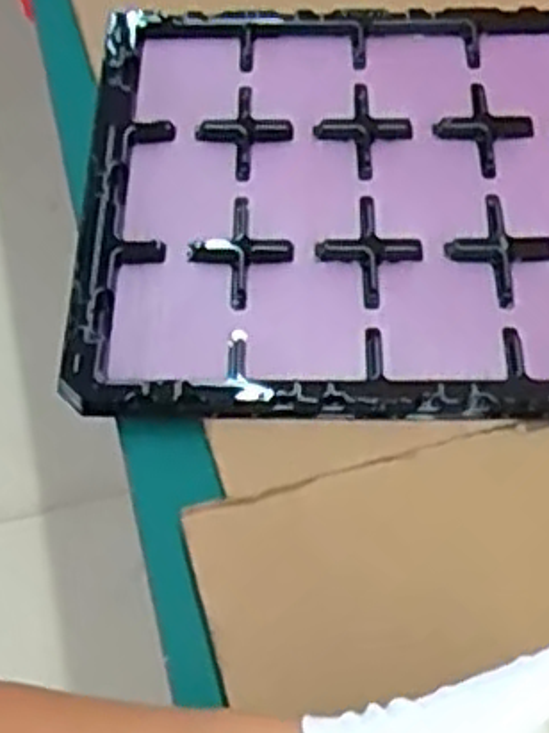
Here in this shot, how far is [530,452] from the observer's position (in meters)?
0.592

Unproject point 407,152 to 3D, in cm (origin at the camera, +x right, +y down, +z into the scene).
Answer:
(9.1, -14.7, 70.4)

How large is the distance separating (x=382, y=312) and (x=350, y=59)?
0.223 meters

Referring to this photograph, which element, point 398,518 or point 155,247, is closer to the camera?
point 398,518

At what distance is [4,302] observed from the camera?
1526mm

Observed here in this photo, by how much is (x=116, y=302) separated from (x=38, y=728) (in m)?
0.328

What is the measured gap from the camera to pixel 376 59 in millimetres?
752

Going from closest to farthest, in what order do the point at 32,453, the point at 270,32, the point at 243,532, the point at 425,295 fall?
1. the point at 243,532
2. the point at 425,295
3. the point at 270,32
4. the point at 32,453

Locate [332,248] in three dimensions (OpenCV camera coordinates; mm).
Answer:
(37, -76, 657)

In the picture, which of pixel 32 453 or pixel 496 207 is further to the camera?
pixel 32 453

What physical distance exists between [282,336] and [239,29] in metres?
0.279

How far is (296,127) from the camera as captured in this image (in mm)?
716

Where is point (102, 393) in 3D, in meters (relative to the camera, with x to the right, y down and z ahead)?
(-0.101, 0.016, 0.590)

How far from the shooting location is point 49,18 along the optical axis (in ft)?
2.706

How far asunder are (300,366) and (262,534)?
10.3 cm

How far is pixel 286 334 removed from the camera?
62.3 centimetres

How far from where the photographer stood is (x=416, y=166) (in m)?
0.695

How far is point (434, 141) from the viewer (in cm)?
70.6

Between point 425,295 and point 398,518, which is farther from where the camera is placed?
point 425,295

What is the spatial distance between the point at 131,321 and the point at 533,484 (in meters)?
0.265

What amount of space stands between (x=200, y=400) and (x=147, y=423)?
3.4 centimetres

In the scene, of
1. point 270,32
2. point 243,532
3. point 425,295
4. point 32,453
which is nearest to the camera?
point 243,532

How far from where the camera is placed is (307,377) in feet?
1.958
